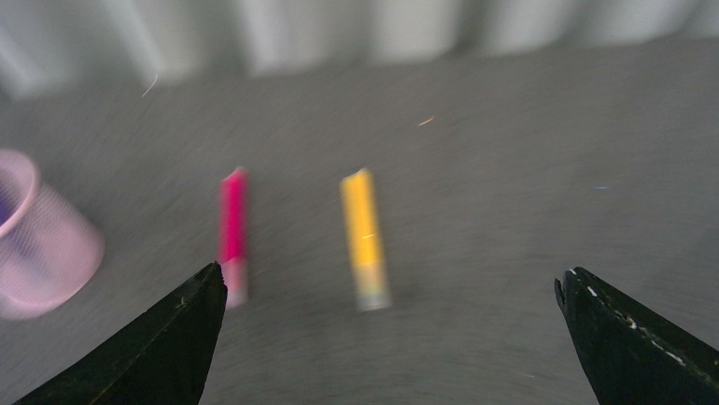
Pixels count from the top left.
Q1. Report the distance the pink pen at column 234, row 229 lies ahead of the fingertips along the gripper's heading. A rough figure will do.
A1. About 21 cm

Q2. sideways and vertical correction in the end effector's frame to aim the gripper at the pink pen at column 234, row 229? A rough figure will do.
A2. 10 cm left, 14 cm down

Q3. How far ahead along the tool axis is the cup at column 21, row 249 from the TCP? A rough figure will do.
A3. About 14 cm

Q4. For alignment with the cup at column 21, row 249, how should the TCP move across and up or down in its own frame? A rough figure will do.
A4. 22 cm left, 10 cm down

